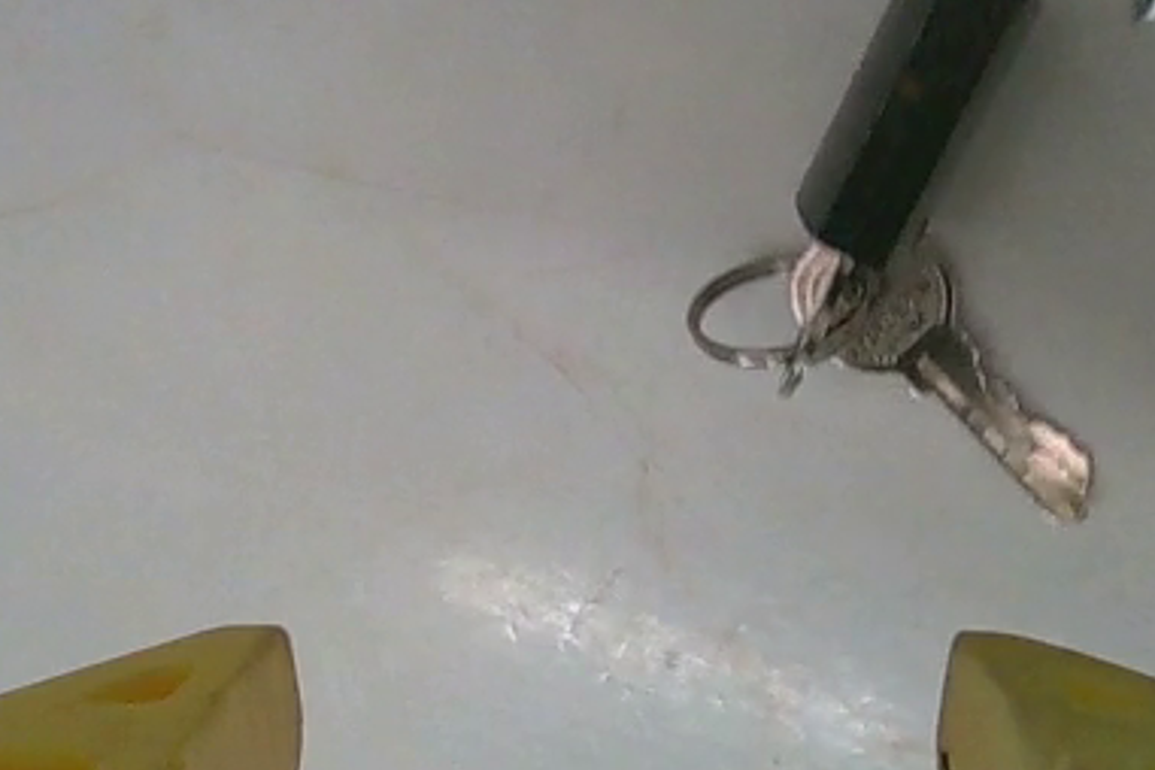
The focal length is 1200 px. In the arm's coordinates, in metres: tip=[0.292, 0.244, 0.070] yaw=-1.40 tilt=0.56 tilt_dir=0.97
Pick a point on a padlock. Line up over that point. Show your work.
Padlock: pixel (917, 119)
Going straight down, the gripper lands at: (812, 503)
Error right in the image: about 0.016 m
Error up in the image: about 0.046 m
Image right, in the arm's axes = (cos(yaw), sin(yaw)) = (cos(-1.40), sin(-1.40)) = (0.170, -0.985)
Image up, in the arm's axes = (-sin(yaw), cos(yaw)) = (0.985, 0.170)
Move = error right * image right + error up * image up = 0.016 * (0.170, -0.985) + 0.046 * (0.985, 0.170) = (0.048, -0.008) m
New position = tip + move = (0.292, 0.244) + (0.048, -0.008) = (0.340, 0.236) m
Distance to move = sqrt(0.048^2 + (-0.008)^2) = 0.049 m
Already lined up (within 0.02 m)? 0.049 >= 0.02, so no
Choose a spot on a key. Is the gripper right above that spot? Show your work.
Key: pixel (974, 386)
Going straight down, the gripper lands at: (812, 503)
Error right in the image: about 0.019 m
Error up in the image: about 0.017 m
Image right, in the arm's axes = (cos(yaw), sin(yaw)) = (cos(-1.40), sin(-1.40)) = (0.170, -0.985)
Image up, in the arm's axes = (-sin(yaw), cos(yaw)) = (0.985, 0.170)
Move = error right * image right + error up * image up = 0.019 * (0.170, -0.985) + 0.017 * (0.985, 0.170) = (0.020, -0.016) m
New position = tip + move = (0.292, 0.244) + (0.020, -0.016) = (0.312, 0.228) m
Distance to move = sqrt(0.020^2 + (-0.016)^2) = 0.026 m
Lined up (within 0.02 m)? 0.026 >= 0.02, so no
